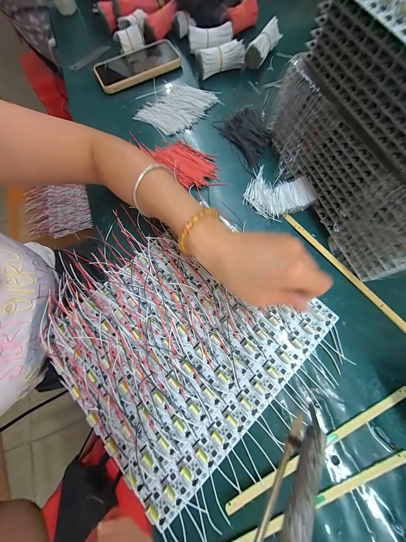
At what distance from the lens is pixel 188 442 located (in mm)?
189

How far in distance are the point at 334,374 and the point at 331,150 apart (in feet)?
0.93

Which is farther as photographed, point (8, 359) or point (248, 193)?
point (248, 193)

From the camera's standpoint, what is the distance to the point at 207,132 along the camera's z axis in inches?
12.47

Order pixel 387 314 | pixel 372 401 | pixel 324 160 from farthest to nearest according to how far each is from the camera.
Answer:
1. pixel 324 160
2. pixel 387 314
3. pixel 372 401

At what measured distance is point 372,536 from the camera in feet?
0.55

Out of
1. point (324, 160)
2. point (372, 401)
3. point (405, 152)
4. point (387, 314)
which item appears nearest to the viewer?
point (405, 152)

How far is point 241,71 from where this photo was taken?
1.186 ft

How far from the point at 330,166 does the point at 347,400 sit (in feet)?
0.96

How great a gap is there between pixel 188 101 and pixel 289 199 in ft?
0.89

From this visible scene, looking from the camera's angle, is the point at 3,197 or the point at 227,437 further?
the point at 3,197

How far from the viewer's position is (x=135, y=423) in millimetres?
196

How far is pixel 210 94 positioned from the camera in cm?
33.2

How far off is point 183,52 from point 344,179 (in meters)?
0.44

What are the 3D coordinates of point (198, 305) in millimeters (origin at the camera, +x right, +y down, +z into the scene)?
(-6, 45, 227)

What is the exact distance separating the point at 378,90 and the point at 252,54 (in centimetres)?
28.6

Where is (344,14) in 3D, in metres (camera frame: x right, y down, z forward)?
(0.151, -0.275, 0.186)

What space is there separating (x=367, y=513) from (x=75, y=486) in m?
0.56

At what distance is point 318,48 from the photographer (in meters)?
0.22

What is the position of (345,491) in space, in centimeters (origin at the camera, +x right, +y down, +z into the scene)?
(14.3, 22.0, 17.4)

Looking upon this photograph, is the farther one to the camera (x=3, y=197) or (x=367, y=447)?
(x=3, y=197)

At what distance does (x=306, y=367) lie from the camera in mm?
206

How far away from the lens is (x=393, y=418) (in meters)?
0.19
